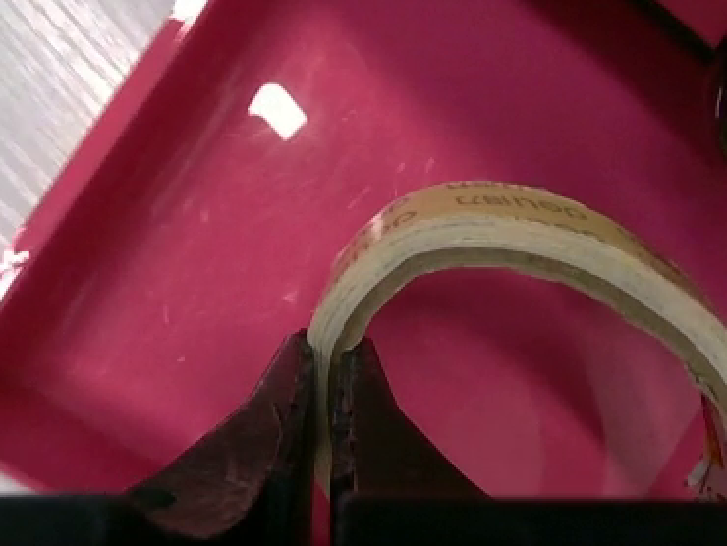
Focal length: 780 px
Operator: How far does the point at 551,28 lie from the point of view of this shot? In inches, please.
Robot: I'd say 6.9 in.
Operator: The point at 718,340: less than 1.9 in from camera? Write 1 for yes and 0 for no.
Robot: 0
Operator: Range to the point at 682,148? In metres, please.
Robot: Somewhere near 0.182 m.
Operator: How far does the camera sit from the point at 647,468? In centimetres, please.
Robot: Roughly 18.8 cm.
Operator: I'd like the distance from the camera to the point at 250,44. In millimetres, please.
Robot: I'd estimate 160 mm.
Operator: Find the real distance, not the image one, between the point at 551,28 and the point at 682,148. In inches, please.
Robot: Somewhere around 1.7 in.
